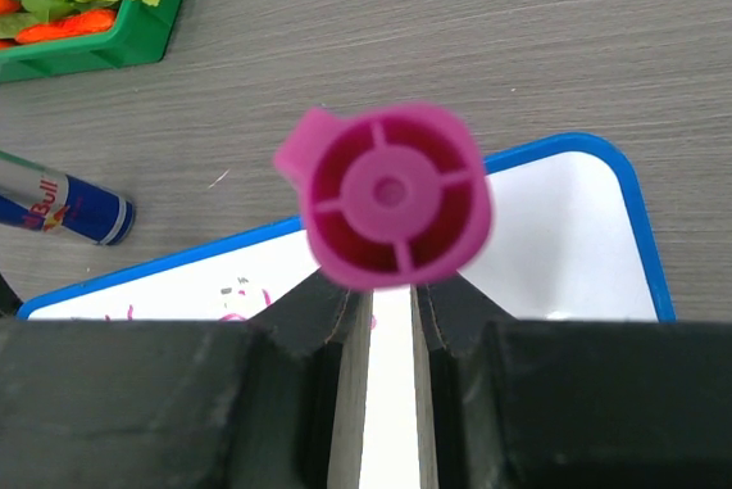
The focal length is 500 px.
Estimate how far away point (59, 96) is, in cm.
56.5
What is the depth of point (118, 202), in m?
0.438
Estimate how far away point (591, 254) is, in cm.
17.2
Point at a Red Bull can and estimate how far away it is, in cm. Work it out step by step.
Location: (32, 197)
Edge pixels: (44, 231), (65, 173)
Span in pixels = sqrt((65 - 44)^2 + (231 - 173)^2) = 62 px
Real span ≈ 4.8 cm
Depth = focal length * real span / span in pixels = 500 * 4.8 / 62 = 38.7 cm
